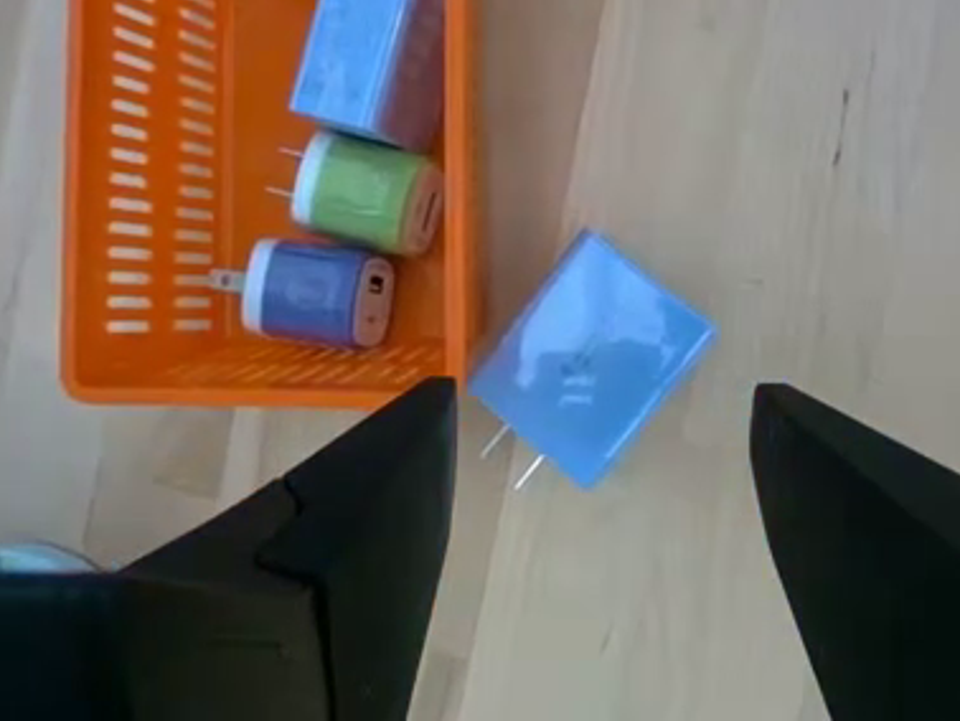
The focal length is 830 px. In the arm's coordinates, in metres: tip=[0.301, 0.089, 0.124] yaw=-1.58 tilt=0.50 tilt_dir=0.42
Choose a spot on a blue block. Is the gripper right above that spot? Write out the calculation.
Blue block: pixel (605, 341)
Where the gripper would land: (660, 388)
Gap right in the image ≈ -0.014 m
Gap up in the image ≈ 0.013 m
Image right, in the arm's axes = (cos(yaw), sin(yaw)) = (cos(-1.58), sin(-1.58)) = (-0.009, -1.000)
Image up, in the arm's axes = (-sin(yaw), cos(yaw)) = (1.000, -0.009)
Move = gap right · image right + gap up · image up = -0.014 · (-0.009, -1.000) + 0.013 · (1.000, -0.009) = (0.013, 0.014) m
Target = tip + move = (0.301, 0.089) + (0.013, 0.014) = (0.314, 0.103) m
Distance to move = √(0.013² + 0.014²) = 0.019 m
Lined up (within 0.02 m)? 0.019 < 0.02, so yes
